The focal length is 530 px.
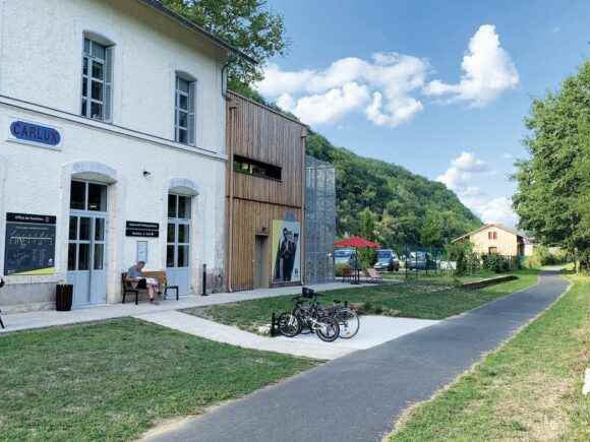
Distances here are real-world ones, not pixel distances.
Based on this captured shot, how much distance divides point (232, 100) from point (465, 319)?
1096 cm

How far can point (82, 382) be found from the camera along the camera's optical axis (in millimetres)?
6114

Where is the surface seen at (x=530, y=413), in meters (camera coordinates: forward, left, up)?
(5.08, -2.19, -1.79)

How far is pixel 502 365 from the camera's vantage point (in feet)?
25.0

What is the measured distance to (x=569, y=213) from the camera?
1599 inches

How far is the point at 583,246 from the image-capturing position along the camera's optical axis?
4360 centimetres

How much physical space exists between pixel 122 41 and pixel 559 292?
2147cm

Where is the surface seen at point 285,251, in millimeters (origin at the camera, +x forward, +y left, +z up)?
(22054, 410, -1260)

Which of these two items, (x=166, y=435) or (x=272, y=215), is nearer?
(x=166, y=435)

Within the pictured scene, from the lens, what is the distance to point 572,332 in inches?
418

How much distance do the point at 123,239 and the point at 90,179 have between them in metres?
1.85

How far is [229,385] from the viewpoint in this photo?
6297 mm

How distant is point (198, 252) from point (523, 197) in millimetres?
38635

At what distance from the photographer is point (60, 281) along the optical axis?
1252cm

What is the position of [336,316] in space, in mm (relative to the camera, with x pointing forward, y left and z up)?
(10145, -773, -1808)

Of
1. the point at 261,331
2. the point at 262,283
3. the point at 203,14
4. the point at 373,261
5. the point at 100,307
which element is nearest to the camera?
the point at 261,331

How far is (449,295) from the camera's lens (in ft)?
67.5

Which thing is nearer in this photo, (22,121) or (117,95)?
(22,121)

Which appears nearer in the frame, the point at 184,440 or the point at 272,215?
the point at 184,440

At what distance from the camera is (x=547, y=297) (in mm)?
21939

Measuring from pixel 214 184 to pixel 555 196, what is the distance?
110ft

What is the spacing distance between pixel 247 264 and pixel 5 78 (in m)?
10.5

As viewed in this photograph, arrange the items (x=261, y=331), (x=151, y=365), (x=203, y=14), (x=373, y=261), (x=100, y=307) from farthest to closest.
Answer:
(x=373, y=261) → (x=203, y=14) → (x=100, y=307) → (x=261, y=331) → (x=151, y=365)
